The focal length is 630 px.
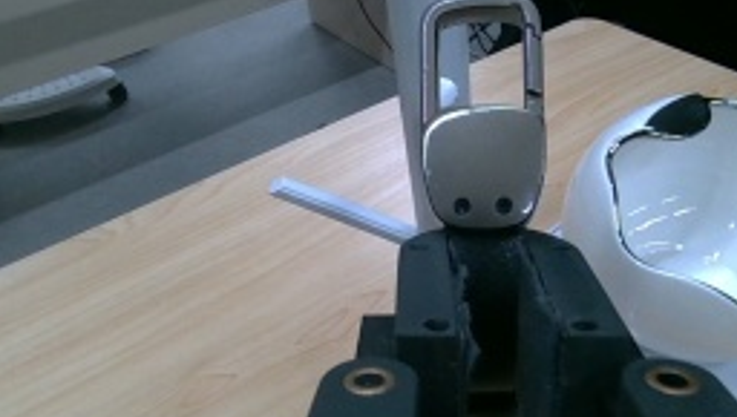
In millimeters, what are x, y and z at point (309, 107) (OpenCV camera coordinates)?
(-160, -279, 1789)

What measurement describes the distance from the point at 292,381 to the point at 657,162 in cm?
22.7

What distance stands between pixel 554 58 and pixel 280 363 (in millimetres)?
395

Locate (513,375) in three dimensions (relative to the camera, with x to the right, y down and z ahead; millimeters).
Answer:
(24, 28, 101)

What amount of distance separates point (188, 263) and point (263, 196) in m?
0.077

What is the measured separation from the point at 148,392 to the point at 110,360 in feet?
0.126

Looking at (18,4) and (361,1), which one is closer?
(18,4)

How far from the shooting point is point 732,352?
0.258 meters

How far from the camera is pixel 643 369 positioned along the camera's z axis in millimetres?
71

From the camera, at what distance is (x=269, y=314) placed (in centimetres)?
38.1

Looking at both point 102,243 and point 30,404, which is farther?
point 102,243

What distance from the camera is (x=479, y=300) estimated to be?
10.4cm

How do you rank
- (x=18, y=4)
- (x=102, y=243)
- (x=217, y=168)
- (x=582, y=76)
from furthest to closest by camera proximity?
(x=217, y=168) → (x=18, y=4) → (x=582, y=76) → (x=102, y=243)

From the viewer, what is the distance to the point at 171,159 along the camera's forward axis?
1668mm

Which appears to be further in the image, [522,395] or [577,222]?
[577,222]

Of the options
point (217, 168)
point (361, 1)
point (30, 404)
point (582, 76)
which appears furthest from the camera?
point (361, 1)

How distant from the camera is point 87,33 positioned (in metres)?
1.329

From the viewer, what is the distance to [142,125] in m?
1.820

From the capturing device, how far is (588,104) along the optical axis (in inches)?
20.34

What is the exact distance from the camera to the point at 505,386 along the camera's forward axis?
102mm

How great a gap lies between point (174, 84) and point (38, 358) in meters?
1.708

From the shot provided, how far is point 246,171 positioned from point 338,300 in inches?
6.57

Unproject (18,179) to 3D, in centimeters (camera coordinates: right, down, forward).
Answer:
(-89.1, -7.0, 168.2)
